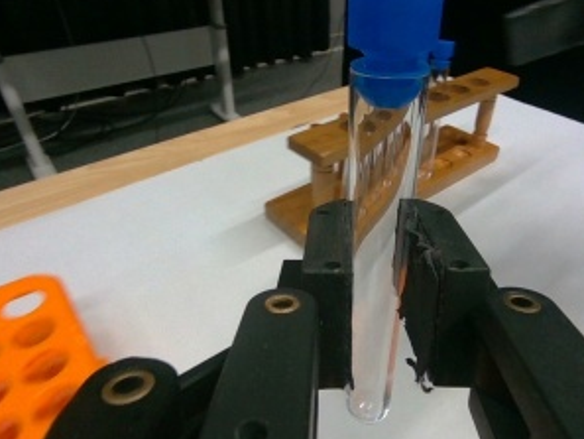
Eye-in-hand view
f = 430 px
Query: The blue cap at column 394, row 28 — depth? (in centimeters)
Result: About 5.6 cm
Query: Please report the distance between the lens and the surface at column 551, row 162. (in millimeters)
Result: About 414 mm
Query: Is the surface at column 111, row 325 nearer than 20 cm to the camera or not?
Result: No
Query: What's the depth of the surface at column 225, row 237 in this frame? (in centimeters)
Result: About 33.6 cm
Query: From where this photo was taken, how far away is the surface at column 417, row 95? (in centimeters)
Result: About 6.3 cm
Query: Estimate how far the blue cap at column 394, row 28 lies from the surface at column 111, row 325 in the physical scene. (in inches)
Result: About 10.4 in
